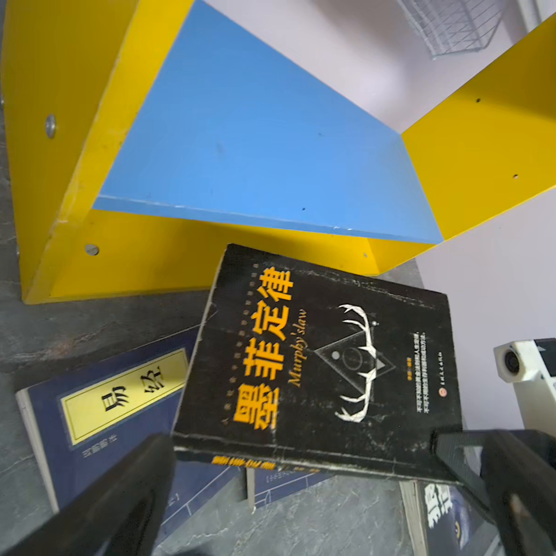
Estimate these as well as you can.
### Looking down the gripper's axis, how far ahead of the tips is the black orange-titled book @ x=319, y=366, in cm? Round it. Write numbers in words.
Twelve centimetres.

